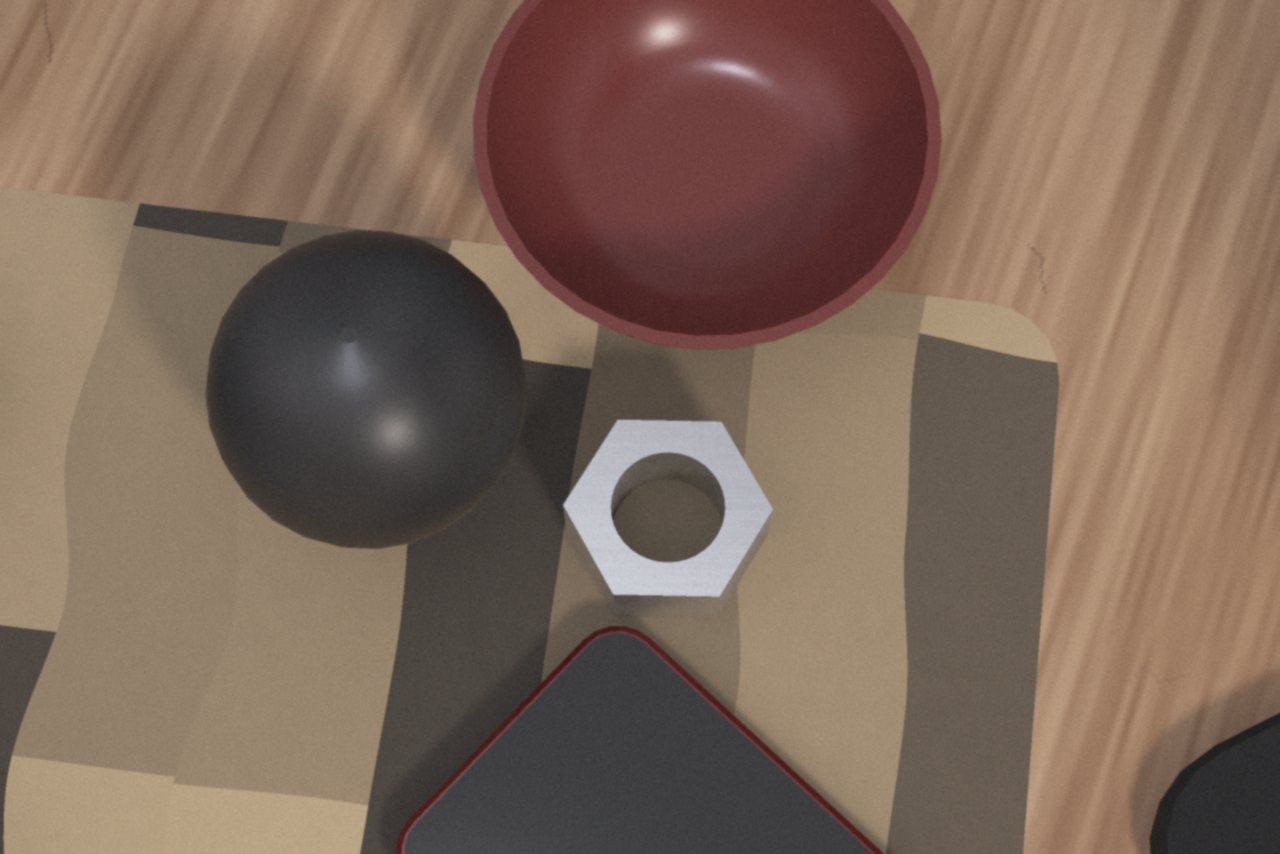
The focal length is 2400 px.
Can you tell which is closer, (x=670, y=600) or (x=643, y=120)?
(x=670, y=600)

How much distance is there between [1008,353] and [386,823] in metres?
0.173

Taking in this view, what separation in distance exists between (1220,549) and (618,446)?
135 millimetres

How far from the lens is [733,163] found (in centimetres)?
55.1

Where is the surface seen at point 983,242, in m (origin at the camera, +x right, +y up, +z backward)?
(0.079, 0.042, -0.549)

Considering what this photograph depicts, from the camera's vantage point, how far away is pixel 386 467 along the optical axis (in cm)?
47.4

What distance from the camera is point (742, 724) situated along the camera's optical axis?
50.8 cm

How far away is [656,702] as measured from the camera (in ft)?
1.666

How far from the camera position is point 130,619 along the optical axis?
522 mm

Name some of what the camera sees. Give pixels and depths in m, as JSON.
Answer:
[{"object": "bowl", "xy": [707, 159], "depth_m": 0.551}]

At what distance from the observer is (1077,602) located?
0.523 metres

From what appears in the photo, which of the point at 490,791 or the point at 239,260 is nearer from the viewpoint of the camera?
the point at 490,791

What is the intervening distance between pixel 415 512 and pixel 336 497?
17 mm

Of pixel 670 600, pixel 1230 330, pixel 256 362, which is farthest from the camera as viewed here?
pixel 1230 330

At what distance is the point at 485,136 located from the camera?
524 mm

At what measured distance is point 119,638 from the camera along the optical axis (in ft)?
1.708

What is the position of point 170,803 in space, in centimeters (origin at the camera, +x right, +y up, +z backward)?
(-10.0, -8.0, -51.0)

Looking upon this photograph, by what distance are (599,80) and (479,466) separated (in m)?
0.112
